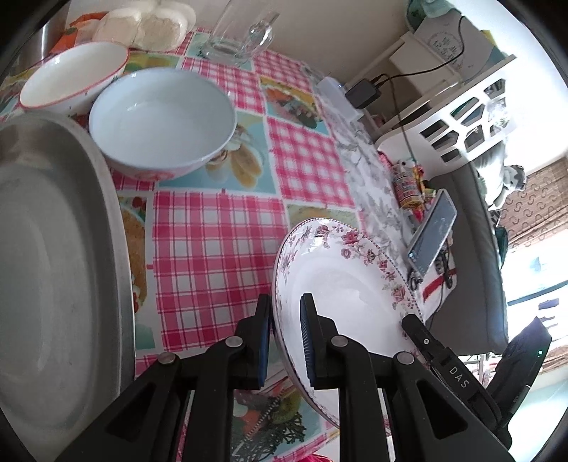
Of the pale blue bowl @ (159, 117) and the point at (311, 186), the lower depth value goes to the pale blue bowl @ (159, 117).
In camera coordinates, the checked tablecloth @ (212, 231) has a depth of 16.9 centimeters.
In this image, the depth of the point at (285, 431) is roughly 14.1 centimeters.
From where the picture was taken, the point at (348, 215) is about 27.3 centimeters away.
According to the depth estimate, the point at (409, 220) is 40.5 centimeters from the camera.
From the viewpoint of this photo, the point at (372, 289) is 19.1 centimeters away.
